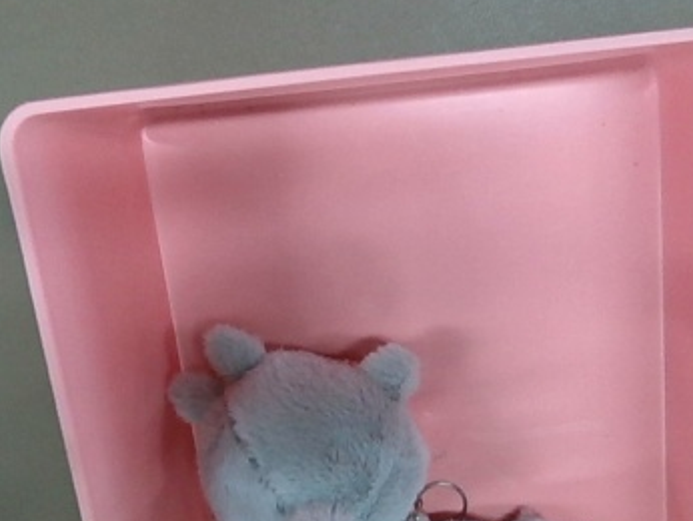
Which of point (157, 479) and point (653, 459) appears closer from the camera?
point (157, 479)

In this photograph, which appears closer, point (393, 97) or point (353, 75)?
point (353, 75)

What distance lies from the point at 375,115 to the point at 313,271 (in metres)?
0.073

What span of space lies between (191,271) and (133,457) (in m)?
0.085

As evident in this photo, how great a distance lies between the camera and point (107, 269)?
296mm

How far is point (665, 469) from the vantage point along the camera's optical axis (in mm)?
353

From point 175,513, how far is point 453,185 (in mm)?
187

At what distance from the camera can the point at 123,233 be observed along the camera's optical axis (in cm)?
31.1

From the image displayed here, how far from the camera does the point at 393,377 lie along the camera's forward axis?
316 mm

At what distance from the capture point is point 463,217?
331mm

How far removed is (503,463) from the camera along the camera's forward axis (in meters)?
0.359

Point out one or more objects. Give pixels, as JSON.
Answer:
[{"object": "small metal ring", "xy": [443, 501]}]

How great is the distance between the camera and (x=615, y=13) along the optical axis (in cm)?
30.8

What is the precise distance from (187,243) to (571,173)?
169mm

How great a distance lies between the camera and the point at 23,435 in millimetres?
373

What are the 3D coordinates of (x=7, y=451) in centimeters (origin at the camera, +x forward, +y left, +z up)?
(37.5, 16.3, -9.2)

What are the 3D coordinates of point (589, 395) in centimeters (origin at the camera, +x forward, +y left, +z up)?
(34.7, -11.0, -6.1)

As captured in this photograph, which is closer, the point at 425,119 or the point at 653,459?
the point at 425,119
